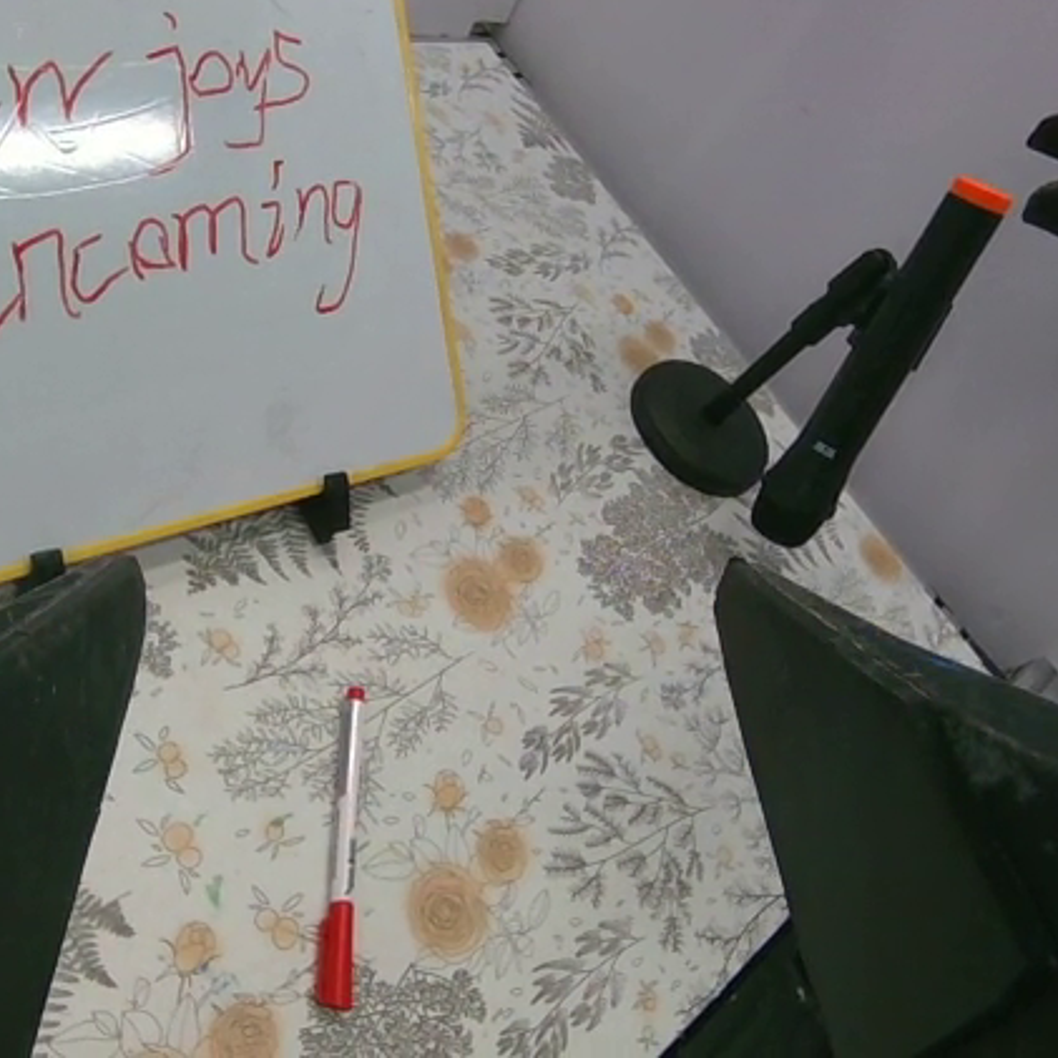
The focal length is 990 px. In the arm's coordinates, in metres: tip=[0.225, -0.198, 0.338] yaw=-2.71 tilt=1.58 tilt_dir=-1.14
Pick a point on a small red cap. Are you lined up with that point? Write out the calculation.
Small red cap: pixel (335, 976)
Where the gripper would land if lowered vertically: (56, 999)
Gap right in the picture ≈ 0.107 m
Gap up in the picture ≈ 0.017 m
Picture right, in the arm's axes = (cos(yaw), sin(yaw)) = (cos(-2.71), sin(-2.71)) = (-0.908, -0.418)
Picture up, in the arm's axes = (-sin(yaw), cos(yaw)) = (0.418, -0.908)
Move = gap right * picture right + gap up * picture up = 0.107 * (-0.908, -0.418) + 0.017 * (0.418, -0.908) = (-0.090, -0.060) m
New position = tip + move = (0.225, -0.198) + (-0.090, -0.060) = (0.135, -0.258) m
Length of the move = sqrt((-0.090)^2 + (-0.060)^2) = 0.108 m
Lined up (within 0.02 m)? 0.108 >= 0.02, so no
